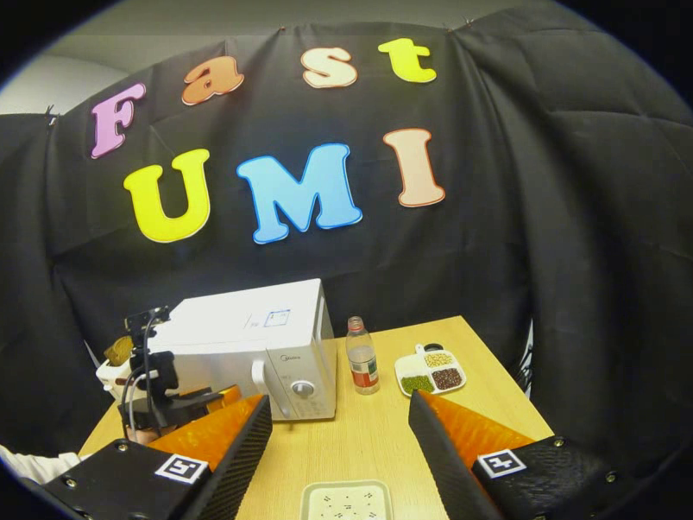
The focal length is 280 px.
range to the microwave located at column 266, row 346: 43cm
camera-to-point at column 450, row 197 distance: 86cm
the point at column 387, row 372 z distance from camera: 62cm
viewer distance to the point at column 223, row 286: 85cm
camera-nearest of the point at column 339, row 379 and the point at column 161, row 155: The point at column 339, row 379
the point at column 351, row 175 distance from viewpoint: 82cm
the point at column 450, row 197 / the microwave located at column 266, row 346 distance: 77cm
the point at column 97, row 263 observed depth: 72cm
